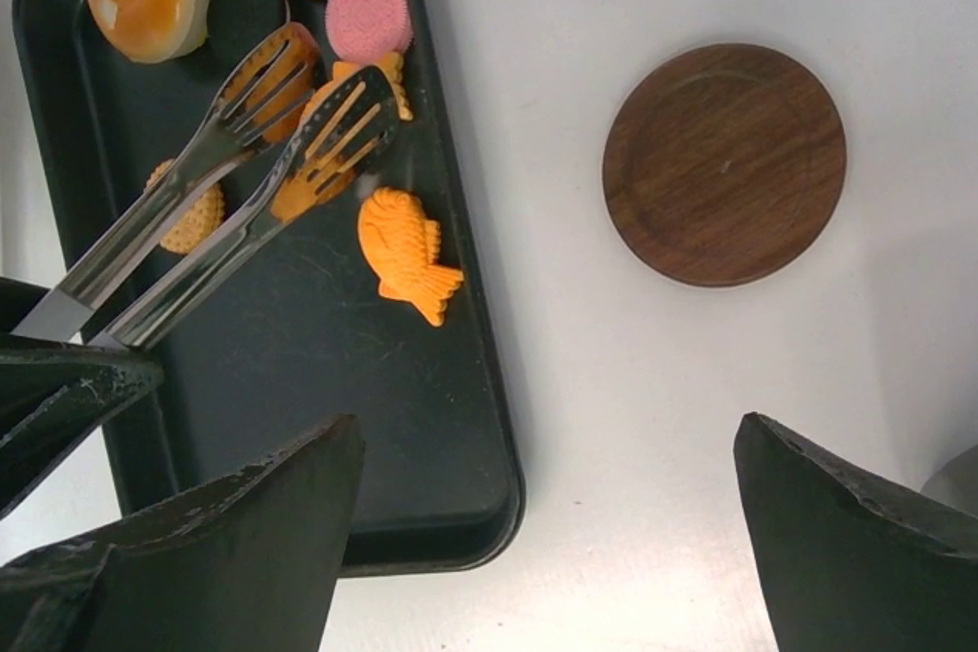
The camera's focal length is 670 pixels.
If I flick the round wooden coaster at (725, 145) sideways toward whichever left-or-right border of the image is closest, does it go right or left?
Right.
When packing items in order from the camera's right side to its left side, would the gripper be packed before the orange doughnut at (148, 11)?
Yes.
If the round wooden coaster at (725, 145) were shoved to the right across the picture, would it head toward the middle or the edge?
The edge.
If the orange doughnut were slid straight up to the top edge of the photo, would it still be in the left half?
Yes.
